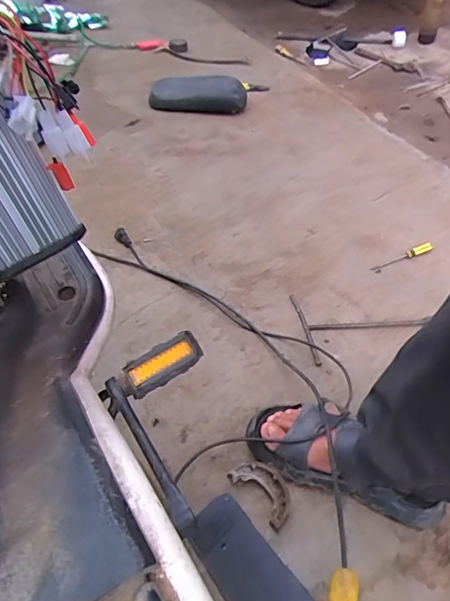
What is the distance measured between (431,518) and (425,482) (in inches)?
4.69

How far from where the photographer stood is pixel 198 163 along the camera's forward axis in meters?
1.356

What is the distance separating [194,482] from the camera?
2.263 feet

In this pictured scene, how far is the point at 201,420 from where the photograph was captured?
2.497 ft

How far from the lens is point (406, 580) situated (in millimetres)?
616

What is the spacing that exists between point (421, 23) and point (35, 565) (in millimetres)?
2493

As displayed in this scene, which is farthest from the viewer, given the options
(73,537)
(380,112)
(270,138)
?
(380,112)

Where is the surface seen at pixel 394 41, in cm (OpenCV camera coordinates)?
(74.4, -113.2, 210.5)

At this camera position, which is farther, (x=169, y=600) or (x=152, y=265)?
(x=152, y=265)

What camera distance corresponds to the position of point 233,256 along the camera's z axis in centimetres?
106.7

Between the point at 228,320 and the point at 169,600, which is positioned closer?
the point at 169,600

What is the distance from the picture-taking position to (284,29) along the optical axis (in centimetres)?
237.9

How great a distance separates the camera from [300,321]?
36.80 inches

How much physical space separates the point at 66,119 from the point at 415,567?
665 millimetres

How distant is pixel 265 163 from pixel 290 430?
2.928 feet

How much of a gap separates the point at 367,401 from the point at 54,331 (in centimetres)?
44.7

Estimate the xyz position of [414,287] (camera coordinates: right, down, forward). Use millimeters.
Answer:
(405, -28, 1026)

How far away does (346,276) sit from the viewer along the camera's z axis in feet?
3.425

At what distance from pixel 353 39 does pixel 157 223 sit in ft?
5.367

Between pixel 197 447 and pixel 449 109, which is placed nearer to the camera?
pixel 197 447

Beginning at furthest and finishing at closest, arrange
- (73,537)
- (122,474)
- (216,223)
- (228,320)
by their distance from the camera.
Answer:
1. (216,223)
2. (228,320)
3. (122,474)
4. (73,537)

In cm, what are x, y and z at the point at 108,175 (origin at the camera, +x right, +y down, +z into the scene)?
(-30.7, -32.9, 126.5)

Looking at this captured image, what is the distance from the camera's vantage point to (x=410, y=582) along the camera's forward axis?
61.4 cm
